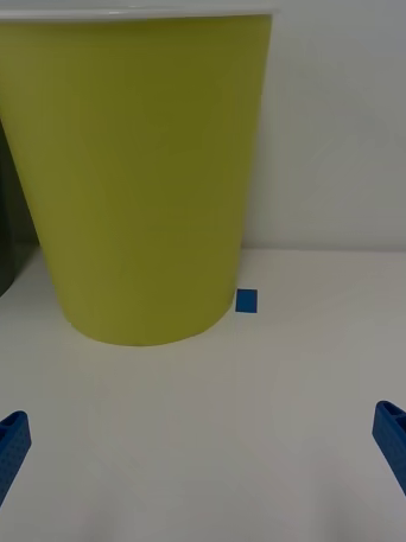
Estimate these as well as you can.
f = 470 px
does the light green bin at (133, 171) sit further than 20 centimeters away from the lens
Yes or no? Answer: yes
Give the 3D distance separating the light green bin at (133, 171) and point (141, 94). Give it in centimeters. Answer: about 4.5 centimeters
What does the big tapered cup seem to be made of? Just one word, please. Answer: Paper
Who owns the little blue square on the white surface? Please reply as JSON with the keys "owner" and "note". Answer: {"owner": null, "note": "The photo doesn't show who owns the blue square, so I can't tell."}
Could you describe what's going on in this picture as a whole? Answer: A large yellow-green cup-shaped container with a white rim stands on a white surface in front of a pale wall, with a small blue square beside its base. Part of a dark object shows at the left edge. The blue tips of a gripper poke in at the lower left and right.
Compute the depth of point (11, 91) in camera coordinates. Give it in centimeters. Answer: about 27.1 centimeters
